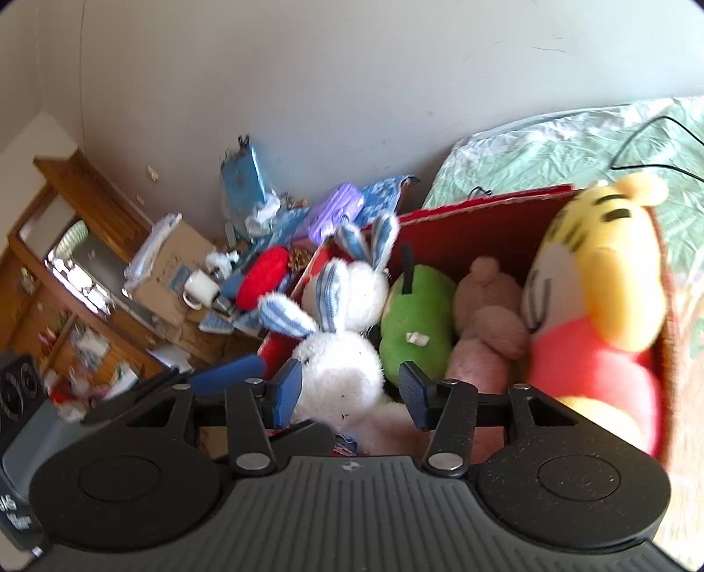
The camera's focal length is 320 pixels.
green plush in frame ... Yes.
the yellow tiger distance to camera ... 109 millimetres.
the white mug depth value ... 915 millimetres.
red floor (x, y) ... Red floor not visible.
